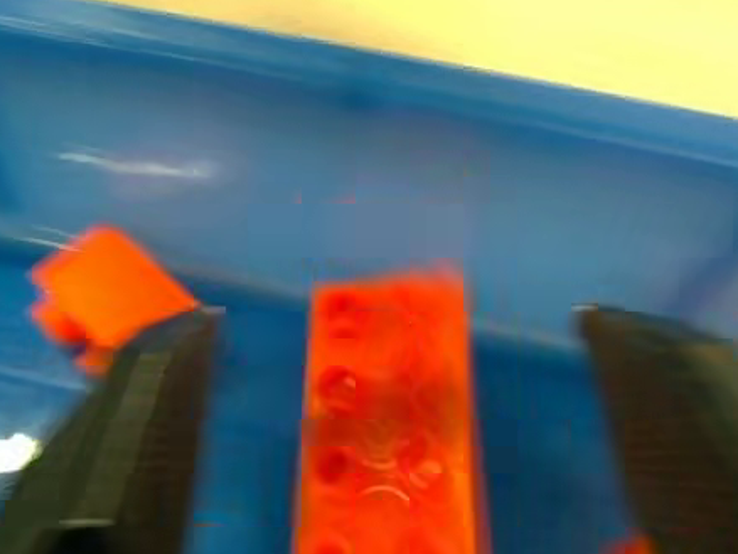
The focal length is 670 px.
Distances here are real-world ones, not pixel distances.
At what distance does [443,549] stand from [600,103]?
0.080m

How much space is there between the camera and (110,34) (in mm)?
112

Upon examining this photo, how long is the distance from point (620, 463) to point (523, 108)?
0.194 feet

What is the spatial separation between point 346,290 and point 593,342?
5.0cm

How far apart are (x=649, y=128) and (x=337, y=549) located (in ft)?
0.289

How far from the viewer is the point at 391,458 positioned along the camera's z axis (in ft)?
0.384

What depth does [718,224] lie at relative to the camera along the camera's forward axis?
133mm

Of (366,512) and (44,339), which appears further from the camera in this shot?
(44,339)

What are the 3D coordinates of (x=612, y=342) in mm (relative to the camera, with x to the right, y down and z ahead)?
(33, 9, 94)

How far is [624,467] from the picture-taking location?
0.295 feet

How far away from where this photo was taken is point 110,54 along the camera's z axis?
11.4 cm

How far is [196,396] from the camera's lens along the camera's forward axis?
0.269ft

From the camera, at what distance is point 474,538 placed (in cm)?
11.3

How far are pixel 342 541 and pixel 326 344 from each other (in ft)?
0.117

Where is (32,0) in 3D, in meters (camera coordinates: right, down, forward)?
(-0.060, -0.049, 0.112)

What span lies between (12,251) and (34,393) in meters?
0.039

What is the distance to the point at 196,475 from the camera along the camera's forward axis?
3.19 inches

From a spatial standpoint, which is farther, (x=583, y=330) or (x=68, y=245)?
(x=68, y=245)

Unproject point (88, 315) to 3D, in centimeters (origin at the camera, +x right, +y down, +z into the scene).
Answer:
(-5.8, 0.8, 13.3)

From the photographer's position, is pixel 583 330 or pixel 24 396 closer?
pixel 583 330

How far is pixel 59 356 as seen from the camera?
14.3 centimetres
